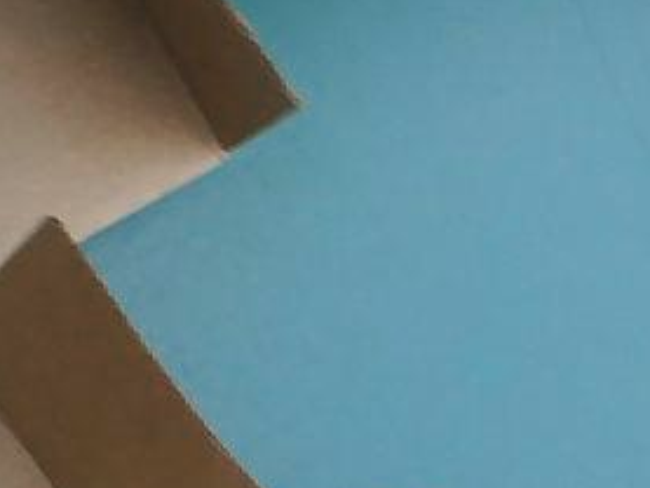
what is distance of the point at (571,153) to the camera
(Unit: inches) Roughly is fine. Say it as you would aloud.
Seventeen inches

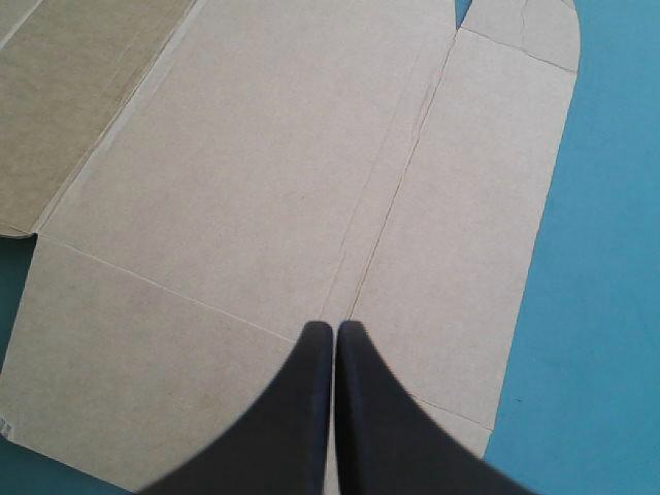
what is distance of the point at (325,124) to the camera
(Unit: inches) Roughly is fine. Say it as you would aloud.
Fourteen inches

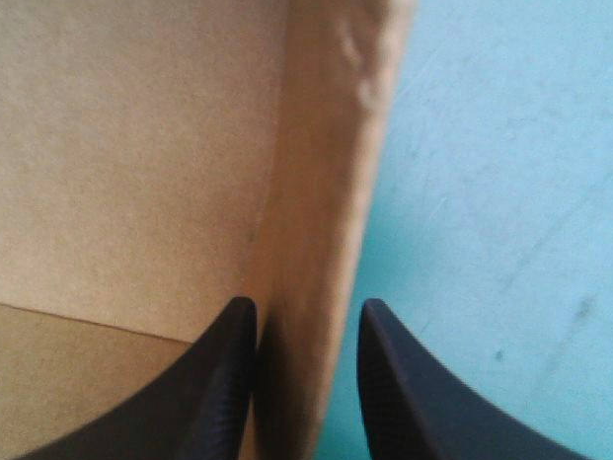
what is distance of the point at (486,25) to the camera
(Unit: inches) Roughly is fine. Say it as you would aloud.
Seven inches

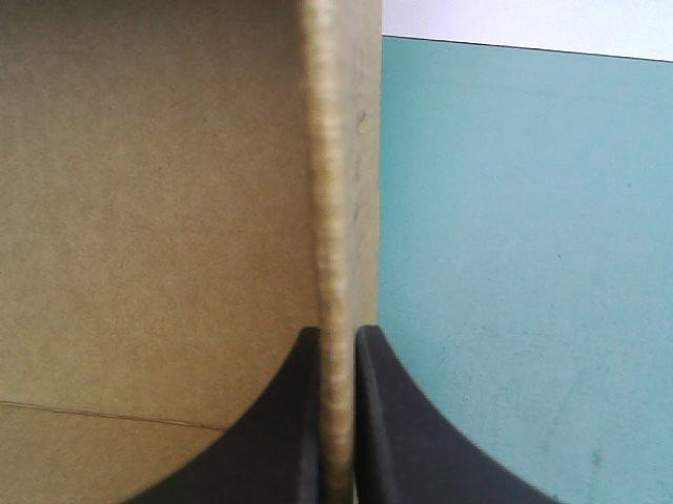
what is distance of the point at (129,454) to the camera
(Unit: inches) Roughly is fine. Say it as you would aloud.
Seven inches

